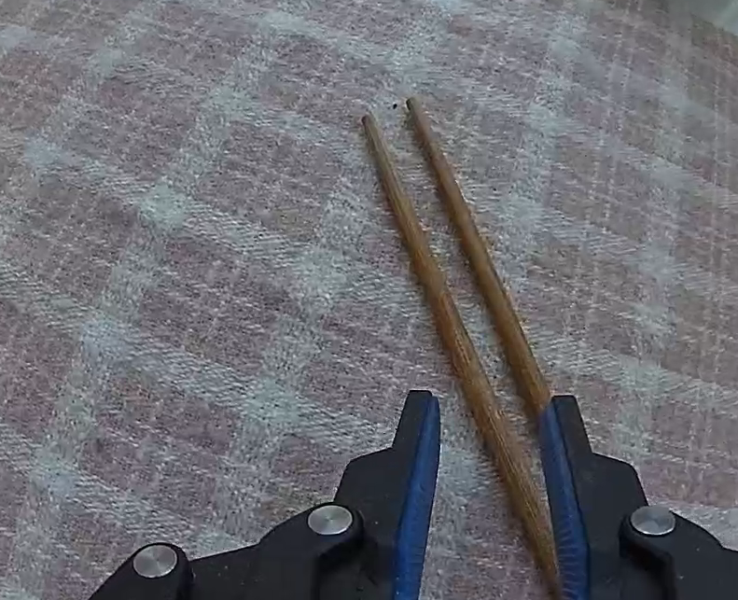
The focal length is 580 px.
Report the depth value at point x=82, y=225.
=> 150 millimetres
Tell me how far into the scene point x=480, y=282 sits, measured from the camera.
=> 157 millimetres
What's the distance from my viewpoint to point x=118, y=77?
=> 166 millimetres
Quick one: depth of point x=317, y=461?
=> 138 millimetres
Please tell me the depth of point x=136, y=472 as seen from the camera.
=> 132 millimetres
